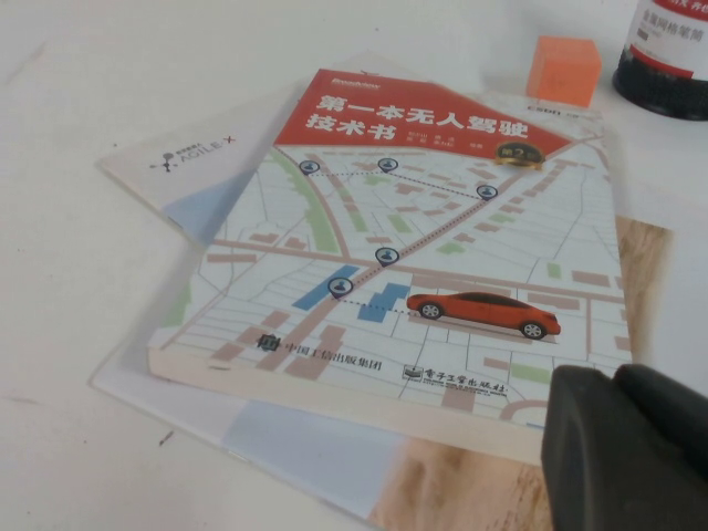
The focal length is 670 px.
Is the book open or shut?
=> The book is shut, lying flat with its front cover up.
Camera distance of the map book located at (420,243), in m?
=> 0.318 m
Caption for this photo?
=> Chinese self-driving technology book on a white table
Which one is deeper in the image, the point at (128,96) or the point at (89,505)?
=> the point at (128,96)
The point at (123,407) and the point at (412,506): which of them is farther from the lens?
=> the point at (123,407)
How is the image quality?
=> The photo is slightly soft and hazy, but the large text is still readable.
